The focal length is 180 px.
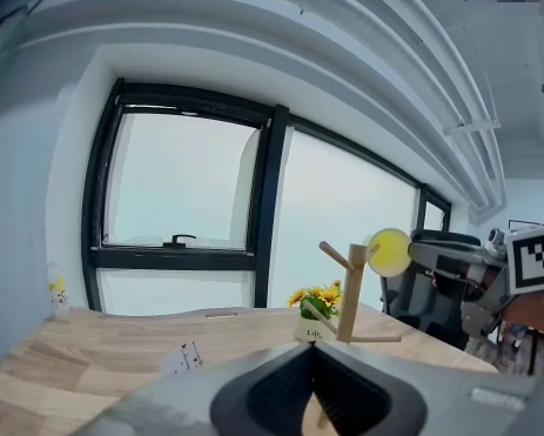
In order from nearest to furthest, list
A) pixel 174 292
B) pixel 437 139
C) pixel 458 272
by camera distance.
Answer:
1. pixel 458 272
2. pixel 174 292
3. pixel 437 139

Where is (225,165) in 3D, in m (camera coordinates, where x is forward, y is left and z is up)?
(0.979, 0.258, 0.290)

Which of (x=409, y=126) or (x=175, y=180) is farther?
(x=409, y=126)

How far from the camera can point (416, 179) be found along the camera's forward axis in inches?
57.37

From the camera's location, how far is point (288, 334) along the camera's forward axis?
19.74 inches

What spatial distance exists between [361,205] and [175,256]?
1284mm

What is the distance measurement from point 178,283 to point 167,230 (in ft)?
0.915

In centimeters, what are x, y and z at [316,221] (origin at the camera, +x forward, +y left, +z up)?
(115.4, -29.4, -1.9)

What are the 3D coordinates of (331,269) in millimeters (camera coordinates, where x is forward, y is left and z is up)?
(1191, -430, -371)

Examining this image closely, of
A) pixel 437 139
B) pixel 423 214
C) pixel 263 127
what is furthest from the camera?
pixel 423 214

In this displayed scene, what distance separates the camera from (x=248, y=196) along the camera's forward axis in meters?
1.004

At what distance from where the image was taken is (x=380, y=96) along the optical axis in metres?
0.926

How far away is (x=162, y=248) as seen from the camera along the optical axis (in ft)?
2.815

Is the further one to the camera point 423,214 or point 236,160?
point 423,214

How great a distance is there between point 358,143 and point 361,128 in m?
0.213

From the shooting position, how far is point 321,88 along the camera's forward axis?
0.781 meters

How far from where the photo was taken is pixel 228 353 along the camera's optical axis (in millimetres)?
397

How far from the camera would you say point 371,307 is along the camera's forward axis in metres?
0.714

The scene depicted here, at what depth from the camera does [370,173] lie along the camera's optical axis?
1.309 m

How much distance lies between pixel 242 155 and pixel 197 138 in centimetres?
25.6

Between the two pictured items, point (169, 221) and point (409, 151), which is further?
point (409, 151)

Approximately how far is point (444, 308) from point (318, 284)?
813 mm

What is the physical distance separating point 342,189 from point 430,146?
0.948 metres
